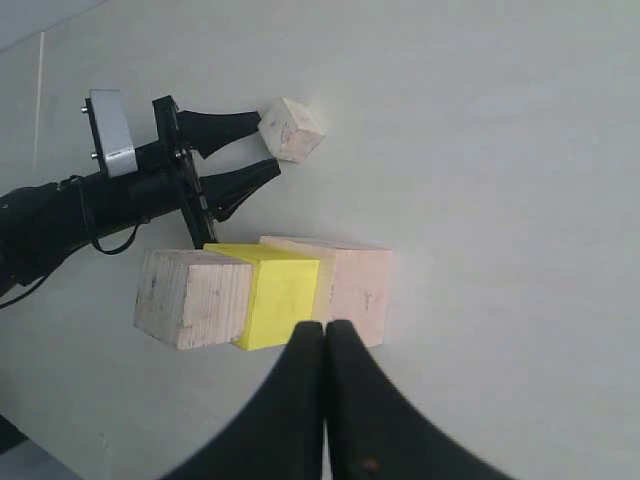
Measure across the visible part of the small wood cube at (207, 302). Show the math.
True size: about 7.1 cm
Edge pixels: (138, 291), (247, 309)
Size in the image = sqrt((247 - 138)^2 + (309 - 291)^2) = 110 px
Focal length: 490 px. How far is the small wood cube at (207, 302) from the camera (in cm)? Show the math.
Depth = focal length * true size / size in the image = 490 * 7.1 / 110 = 31.6 cm
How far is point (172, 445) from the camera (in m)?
0.595
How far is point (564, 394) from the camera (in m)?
0.337
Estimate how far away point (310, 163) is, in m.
0.490
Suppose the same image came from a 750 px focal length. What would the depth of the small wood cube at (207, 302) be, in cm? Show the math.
Depth = focal length * true size / size in the image = 750 * 7.1 / 110 = 48.4 cm
